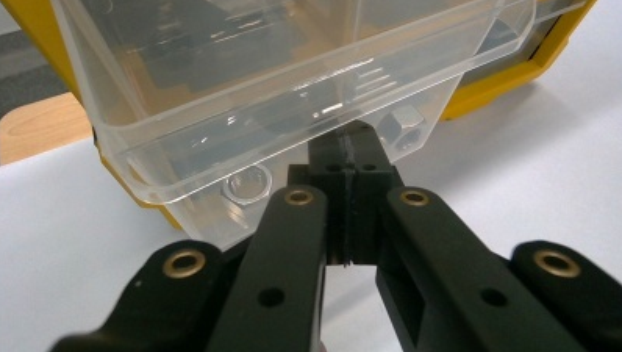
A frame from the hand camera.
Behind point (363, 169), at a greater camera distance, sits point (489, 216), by 18.1 cm.
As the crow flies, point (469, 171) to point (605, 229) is 11.4 cm.
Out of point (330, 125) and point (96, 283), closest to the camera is point (330, 125).
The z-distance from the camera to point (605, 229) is 27.1 cm.
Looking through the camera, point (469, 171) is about 30.0 cm away.
